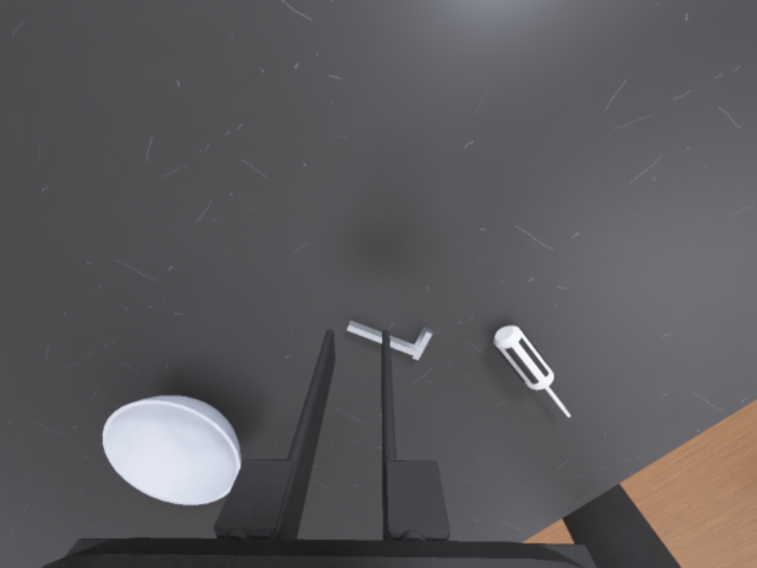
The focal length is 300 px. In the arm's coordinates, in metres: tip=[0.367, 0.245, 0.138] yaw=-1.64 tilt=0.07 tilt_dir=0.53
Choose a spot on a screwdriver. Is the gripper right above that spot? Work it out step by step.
Screwdriver: at (525, 360)
Where the gripper would land: (369, 292)
Offset right in the picture ≈ 0.110 m
Offset up in the picture ≈ -0.039 m
Picture right, in the arm's axes = (cos(yaw), sin(yaw)) = (cos(-1.64), sin(-1.64)) = (-0.069, -0.998)
Picture up, in the arm's axes = (-sin(yaw), cos(yaw)) = (0.998, -0.069)
Move = offset right · picture right + offset up · picture up = 0.110 · (-0.069, -0.998) + (-0.039) · (0.998, -0.069) = (-0.047, -0.107) m
Target = tip + move = (0.367, 0.245) + (-0.047, -0.107) = (0.320, 0.138) m
Length of the move = √((-0.047)² + (-0.107)²) = 0.117 m
Lined up (within 0.02 m)? 0.117 ≥ 0.02, so no
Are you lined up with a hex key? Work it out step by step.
Hex key: at (395, 342)
Where the gripper would land: (369, 292)
Offset right in the picture ≈ 0.020 m
Offset up in the picture ≈ -0.038 m
Picture right, in the arm's axes = (cos(yaw), sin(yaw)) = (cos(-1.64), sin(-1.64)) = (-0.069, -0.998)
Picture up, in the arm's axes = (-sin(yaw), cos(yaw)) = (0.998, -0.069)
Move = offset right · picture right + offset up · picture up = 0.020 · (-0.069, -0.998) + (-0.038) · (0.998, -0.069) = (-0.039, -0.017) m
Target = tip + move = (0.367, 0.245) + (-0.039, -0.017) = (0.328, 0.228) m
Length of the move = √((-0.039)² + (-0.017)²) = 0.043 m
Lined up (within 0.02 m)? 0.043 ≥ 0.02, so no
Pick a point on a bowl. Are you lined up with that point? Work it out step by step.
Bowl: at (173, 449)
Where the gripper would land: (369, 292)
Offset right in the picture ≈ -0.178 m
Offset up in the picture ≈ -0.157 m
Picture right, in the arm's axes = (cos(yaw), sin(yaw)) = (cos(-1.64), sin(-1.64)) = (-0.069, -0.998)
Picture up, in the arm's axes = (-sin(yaw), cos(yaw)) = (0.998, -0.069)
Move = offset right · picture right + offset up · picture up = -0.178 · (-0.069, -0.998) + (-0.157) · (0.998, -0.069) = (-0.144, 0.188) m
Target = tip + move = (0.367, 0.245) + (-0.144, 0.188) = (0.223, 0.433) m
Length of the move = √((-0.144)² + 0.188²) = 0.237 m
Lined up (within 0.02 m)? 0.237 ≥ 0.02, so no
